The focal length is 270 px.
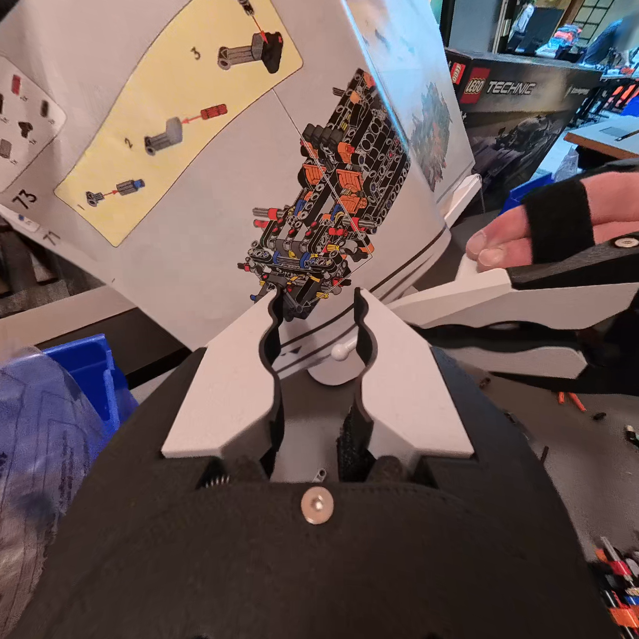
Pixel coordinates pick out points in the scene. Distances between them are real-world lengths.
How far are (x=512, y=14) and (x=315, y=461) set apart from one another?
103.1cm

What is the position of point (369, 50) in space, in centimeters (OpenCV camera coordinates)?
(3.5, -18.7, 18.6)

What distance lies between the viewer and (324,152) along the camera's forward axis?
0.128m

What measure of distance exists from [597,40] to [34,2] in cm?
754.7

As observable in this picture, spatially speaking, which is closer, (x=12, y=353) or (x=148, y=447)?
(x=148, y=447)

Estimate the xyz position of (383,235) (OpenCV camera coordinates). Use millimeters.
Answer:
(34, -45, 145)

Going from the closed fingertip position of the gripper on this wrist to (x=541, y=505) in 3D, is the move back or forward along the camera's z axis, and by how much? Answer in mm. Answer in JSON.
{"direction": "back", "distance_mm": 99}

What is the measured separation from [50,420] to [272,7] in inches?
7.30

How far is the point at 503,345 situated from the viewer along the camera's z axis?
141 millimetres

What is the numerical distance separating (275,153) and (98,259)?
0.345 feet

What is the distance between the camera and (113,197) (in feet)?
0.415

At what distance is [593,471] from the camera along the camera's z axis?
0.280 meters

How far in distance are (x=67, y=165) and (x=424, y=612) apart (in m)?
0.188

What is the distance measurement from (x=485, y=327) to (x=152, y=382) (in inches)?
12.33

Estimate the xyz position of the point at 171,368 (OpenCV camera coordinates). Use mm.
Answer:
(-176, 58, 318)

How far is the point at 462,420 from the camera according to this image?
69 mm

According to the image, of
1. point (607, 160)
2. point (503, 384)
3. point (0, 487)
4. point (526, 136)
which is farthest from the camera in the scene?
point (607, 160)

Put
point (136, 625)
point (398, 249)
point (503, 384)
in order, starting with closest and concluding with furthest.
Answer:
point (136, 625) → point (398, 249) → point (503, 384)

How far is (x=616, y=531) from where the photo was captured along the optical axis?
0.807 feet

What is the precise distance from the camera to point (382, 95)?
0.131 meters

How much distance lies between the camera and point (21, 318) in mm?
322

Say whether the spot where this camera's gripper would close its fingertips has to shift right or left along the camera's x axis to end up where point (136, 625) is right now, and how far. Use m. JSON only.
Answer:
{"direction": "left", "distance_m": 0.025}

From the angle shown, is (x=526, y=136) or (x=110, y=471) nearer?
(x=110, y=471)

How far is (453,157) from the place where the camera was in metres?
0.282

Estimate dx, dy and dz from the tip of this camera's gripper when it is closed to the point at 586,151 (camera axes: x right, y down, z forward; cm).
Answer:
(125.0, -76.8, 110.2)

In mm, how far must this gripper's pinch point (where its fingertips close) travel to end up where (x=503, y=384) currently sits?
312
